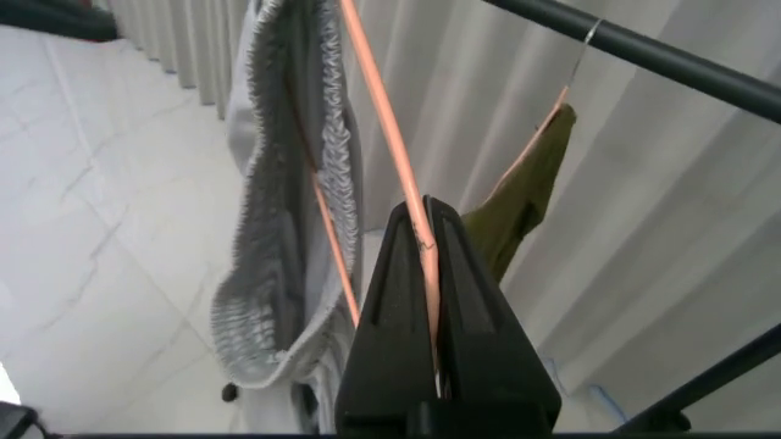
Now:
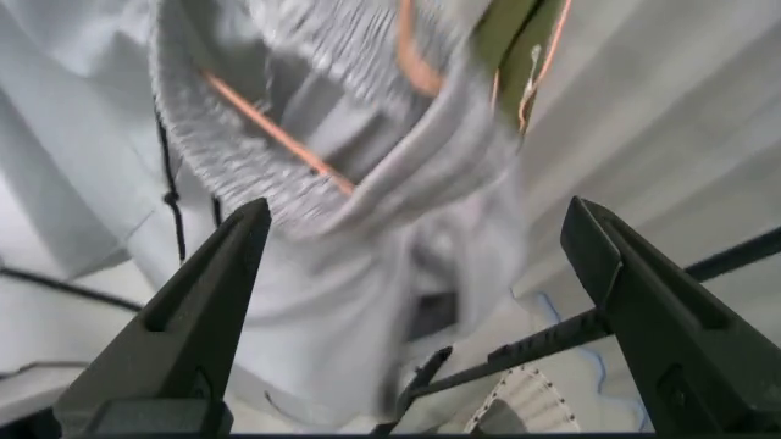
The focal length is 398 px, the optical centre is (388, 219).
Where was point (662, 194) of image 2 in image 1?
[691, 268]
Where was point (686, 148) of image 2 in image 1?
[701, 221]
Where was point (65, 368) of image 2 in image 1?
out of view
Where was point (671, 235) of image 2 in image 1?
[716, 308]
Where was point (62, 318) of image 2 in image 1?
out of view
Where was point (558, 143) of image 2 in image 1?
[574, 233]
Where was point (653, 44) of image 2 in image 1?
[639, 136]
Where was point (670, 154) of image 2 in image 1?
[687, 228]
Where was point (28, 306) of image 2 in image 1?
out of view
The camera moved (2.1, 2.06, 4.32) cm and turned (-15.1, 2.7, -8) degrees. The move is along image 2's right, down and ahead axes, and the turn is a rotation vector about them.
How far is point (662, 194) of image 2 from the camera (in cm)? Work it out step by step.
In image 1: (691, 268)
Lens distortion: small
With the camera's turn undone = (691, 268) rotated by (15.1, -2.7, 8) degrees = (657, 202)
Disparity in y = 202 - 194 = 8 px, too small to triangulate
Estimated depth ≈ 95.2 cm
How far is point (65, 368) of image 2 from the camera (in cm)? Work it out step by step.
In image 1: out of view, so can't triangulate
Estimated depth ≈ 71.2 cm
